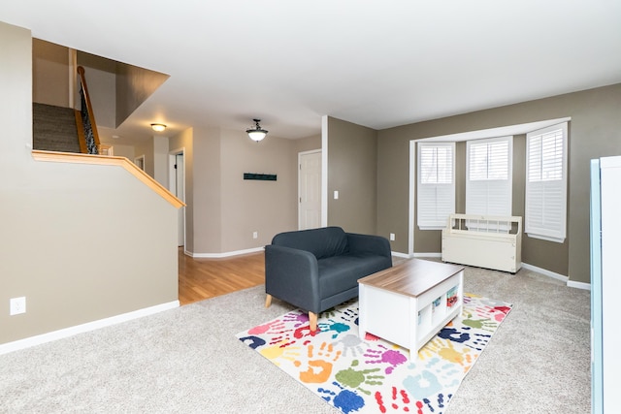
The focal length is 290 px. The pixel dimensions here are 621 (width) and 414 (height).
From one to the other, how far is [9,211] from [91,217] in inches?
19.7

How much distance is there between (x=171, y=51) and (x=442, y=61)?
2490 mm

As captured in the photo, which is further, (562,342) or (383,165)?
(383,165)

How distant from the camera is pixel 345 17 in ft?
6.77

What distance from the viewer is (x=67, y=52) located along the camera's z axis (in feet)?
16.1

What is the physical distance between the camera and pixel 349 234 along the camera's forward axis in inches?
146

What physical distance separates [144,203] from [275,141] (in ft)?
12.3

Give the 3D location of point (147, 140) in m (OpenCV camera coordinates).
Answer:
(-3.65, -1.49, 6.46)

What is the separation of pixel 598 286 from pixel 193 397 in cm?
201

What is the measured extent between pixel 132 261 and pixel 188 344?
104 centimetres

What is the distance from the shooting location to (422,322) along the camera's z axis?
7.34 feet

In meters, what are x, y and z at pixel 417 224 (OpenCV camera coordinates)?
(1.96, 0.32, 5.29)

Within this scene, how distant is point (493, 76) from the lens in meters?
3.07

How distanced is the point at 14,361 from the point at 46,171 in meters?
1.41

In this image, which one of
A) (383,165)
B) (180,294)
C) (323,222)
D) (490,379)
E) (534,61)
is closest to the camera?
(490,379)

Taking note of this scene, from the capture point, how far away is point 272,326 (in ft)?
8.54

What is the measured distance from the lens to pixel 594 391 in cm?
105

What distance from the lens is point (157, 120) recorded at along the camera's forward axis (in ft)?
15.9

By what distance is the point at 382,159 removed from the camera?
5586mm

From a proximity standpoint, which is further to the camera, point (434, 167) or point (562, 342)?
point (434, 167)

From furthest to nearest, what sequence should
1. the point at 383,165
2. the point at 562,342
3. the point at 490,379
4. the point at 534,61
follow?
the point at 383,165
the point at 534,61
the point at 562,342
the point at 490,379

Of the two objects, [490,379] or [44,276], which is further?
[44,276]

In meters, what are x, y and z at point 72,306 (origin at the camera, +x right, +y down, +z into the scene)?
(-2.01, 0.84, 2.44)
